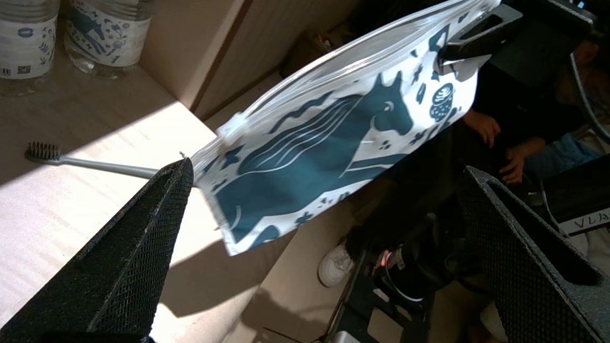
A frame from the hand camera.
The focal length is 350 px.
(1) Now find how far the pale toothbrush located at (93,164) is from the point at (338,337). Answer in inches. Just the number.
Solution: 14
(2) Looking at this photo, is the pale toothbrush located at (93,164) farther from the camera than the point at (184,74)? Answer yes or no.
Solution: No
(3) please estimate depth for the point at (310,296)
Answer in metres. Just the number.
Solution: 1.23
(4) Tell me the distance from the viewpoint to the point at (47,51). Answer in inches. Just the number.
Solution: 11
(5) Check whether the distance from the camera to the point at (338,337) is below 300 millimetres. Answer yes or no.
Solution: No
